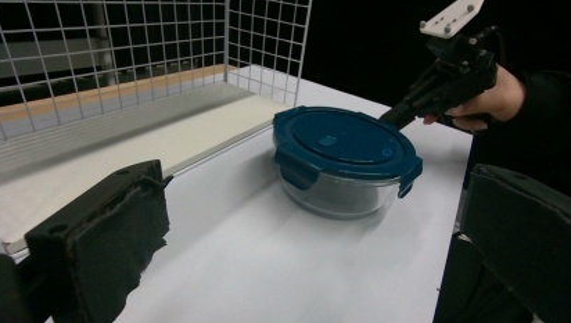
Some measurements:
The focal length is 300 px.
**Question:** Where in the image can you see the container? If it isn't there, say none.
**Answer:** (341, 161)

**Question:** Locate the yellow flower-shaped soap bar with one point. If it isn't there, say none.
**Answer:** none

